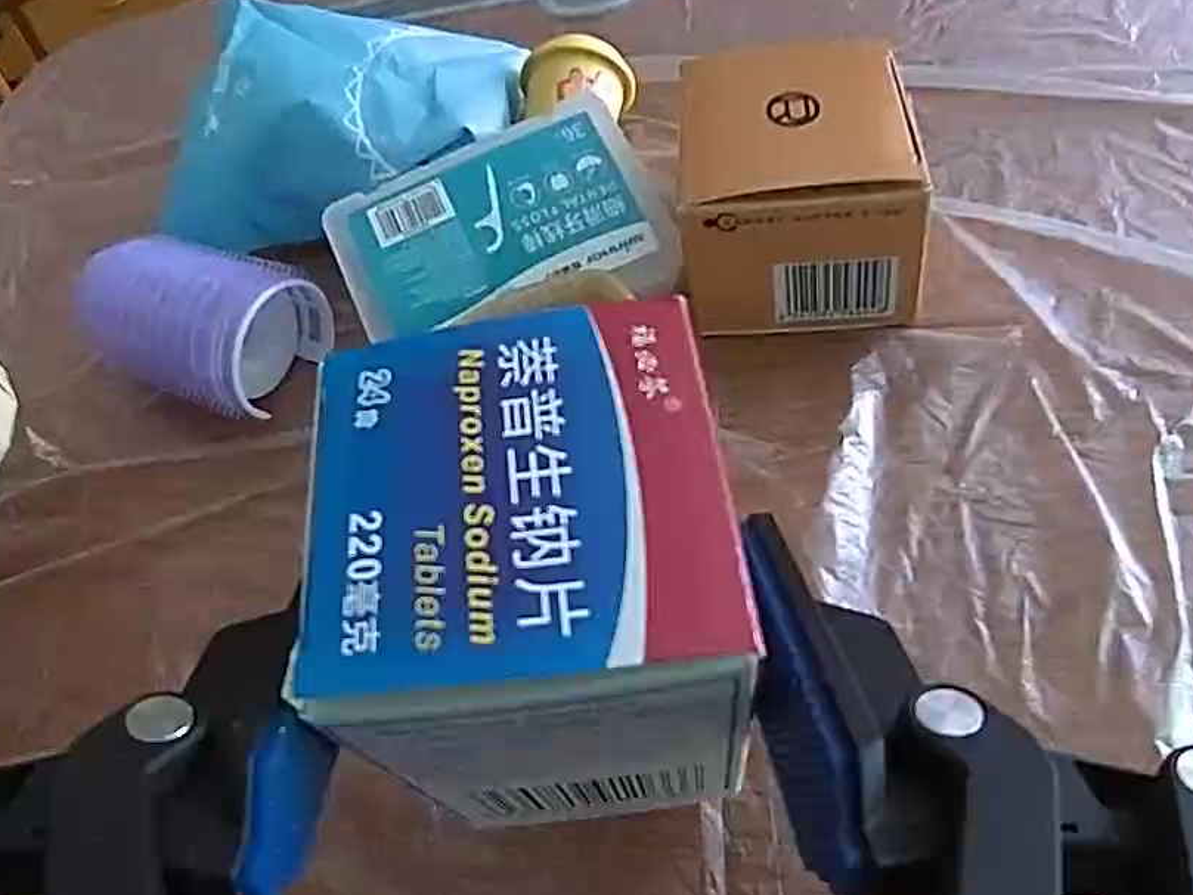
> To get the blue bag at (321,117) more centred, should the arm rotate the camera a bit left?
Yes.
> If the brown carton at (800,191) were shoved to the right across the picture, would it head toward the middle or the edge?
The edge.
